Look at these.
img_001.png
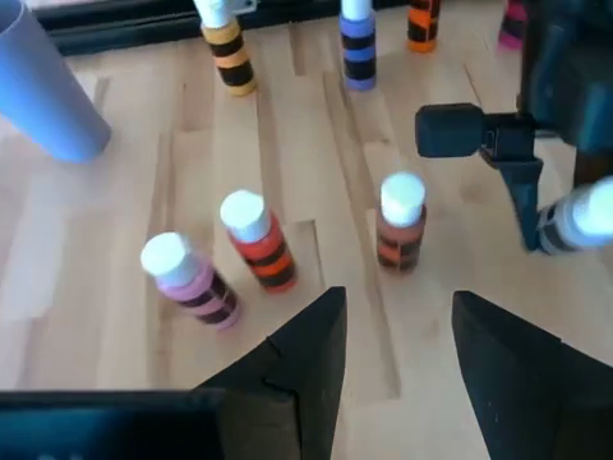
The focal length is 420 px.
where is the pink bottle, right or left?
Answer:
left
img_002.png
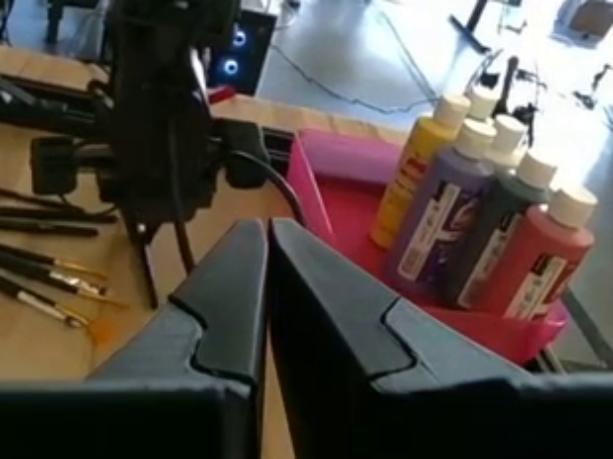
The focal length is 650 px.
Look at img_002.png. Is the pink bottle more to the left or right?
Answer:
right
